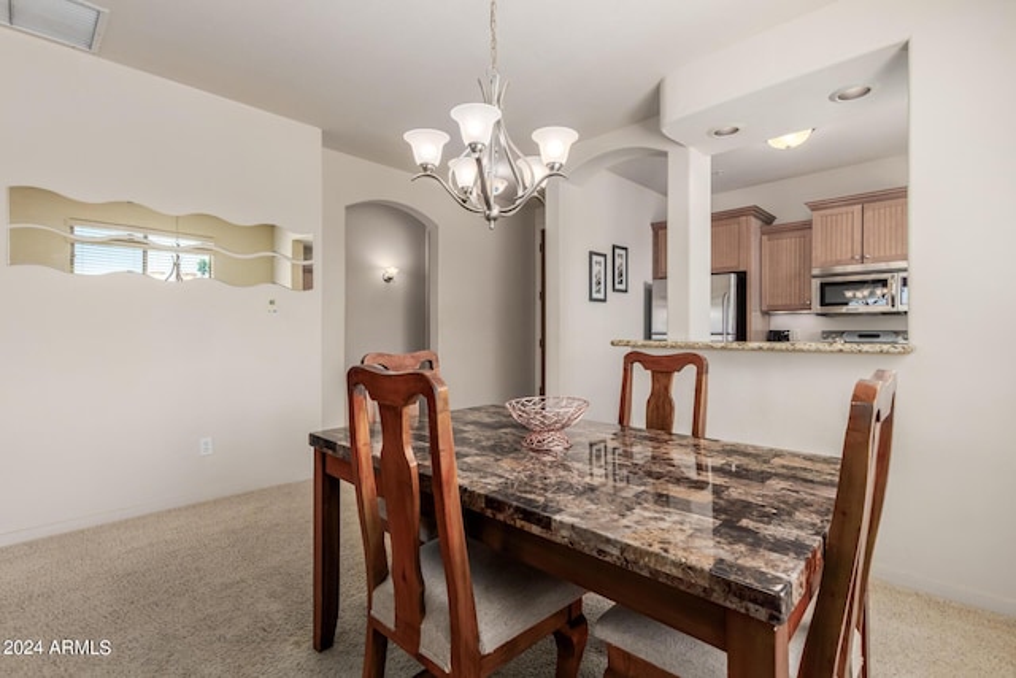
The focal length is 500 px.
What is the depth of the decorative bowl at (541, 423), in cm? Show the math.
Edge pixels: (505, 406), (588, 406)
Physical span ~ 27.6 cm
Apparent span = 588 - 505 = 83 px
Distance from the camera = focal length * physical span / apparent span = 500 * 27.6 / 83 = 166.3 cm
